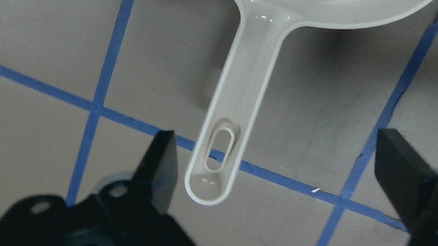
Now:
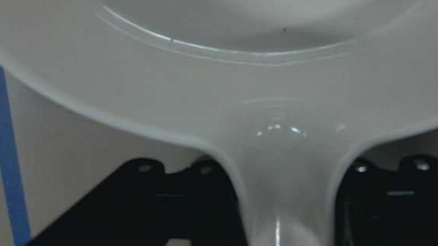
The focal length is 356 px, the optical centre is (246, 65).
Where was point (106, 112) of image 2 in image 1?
out of view
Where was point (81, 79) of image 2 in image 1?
out of view
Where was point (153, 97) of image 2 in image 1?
out of view
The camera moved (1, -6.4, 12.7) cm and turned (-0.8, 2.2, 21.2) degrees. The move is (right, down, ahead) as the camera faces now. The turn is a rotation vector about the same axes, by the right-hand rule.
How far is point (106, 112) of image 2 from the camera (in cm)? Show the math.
In image 1: out of view, so can't triangulate
Estimated depth ~ 13.0 cm
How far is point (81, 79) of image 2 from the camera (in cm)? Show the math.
In image 1: out of view, so can't triangulate
Estimated depth ~ 13.6 cm
